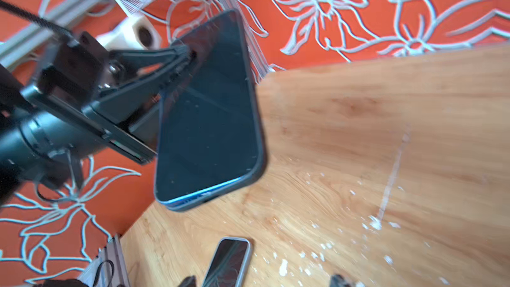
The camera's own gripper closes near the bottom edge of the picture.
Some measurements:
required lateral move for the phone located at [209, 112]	Left.
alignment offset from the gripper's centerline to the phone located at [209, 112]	Left 3 cm, up 5 cm.
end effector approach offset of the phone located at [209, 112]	8 cm.
